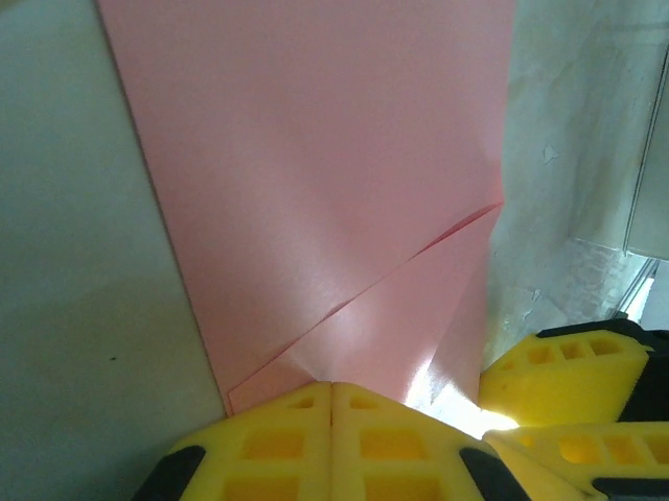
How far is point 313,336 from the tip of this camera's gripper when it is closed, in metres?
0.020

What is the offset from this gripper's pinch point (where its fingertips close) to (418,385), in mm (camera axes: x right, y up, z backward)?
(28, -7, -35)

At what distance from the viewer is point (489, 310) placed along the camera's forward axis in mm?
154

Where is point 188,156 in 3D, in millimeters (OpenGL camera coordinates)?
(-19, 13, -55)

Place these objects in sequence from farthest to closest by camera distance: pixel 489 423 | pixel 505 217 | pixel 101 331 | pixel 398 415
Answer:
pixel 489 423, pixel 505 217, pixel 398 415, pixel 101 331

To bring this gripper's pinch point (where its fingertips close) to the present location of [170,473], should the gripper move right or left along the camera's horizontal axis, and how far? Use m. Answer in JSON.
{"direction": "left", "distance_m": 0.023}

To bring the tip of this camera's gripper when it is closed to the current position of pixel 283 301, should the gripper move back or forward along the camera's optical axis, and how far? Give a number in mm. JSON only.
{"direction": "back", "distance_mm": 18}

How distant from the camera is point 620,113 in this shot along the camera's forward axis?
0.665ft

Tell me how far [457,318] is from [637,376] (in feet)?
0.260

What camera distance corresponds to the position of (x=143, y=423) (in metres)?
0.063

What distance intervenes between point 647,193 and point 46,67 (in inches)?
14.06

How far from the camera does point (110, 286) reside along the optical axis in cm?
5.3

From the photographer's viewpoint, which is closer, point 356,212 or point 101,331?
point 101,331

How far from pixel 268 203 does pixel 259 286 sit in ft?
0.048

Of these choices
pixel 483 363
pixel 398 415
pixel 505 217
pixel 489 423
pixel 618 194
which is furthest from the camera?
pixel 618 194

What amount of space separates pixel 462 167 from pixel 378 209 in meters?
0.034

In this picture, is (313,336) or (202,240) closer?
(202,240)

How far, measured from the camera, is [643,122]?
245 millimetres

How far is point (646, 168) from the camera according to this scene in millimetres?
279

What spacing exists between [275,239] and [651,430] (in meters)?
0.134

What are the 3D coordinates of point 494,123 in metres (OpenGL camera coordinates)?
(0.046, 0.036, -0.113)

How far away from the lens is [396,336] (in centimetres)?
10.9

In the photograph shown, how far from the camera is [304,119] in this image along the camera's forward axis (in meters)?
0.067

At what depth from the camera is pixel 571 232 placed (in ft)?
0.669

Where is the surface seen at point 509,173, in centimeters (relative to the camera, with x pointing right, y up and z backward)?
(5.8, 2.6, -13.0)

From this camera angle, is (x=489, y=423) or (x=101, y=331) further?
(x=489, y=423)

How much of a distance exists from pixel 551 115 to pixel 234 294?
0.130 meters
